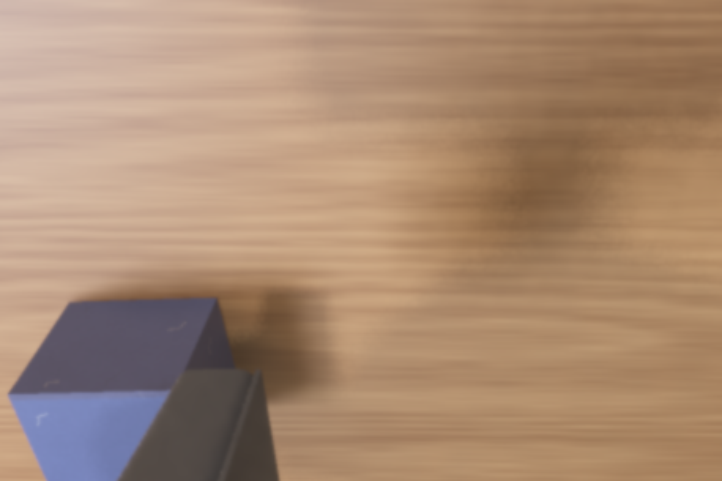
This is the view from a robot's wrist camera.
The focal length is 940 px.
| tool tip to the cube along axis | 1.7 cm. |
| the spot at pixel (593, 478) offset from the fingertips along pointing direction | 3.9 cm. |
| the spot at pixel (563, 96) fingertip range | 4.6 cm. |
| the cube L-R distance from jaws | Left 6.2 cm. |
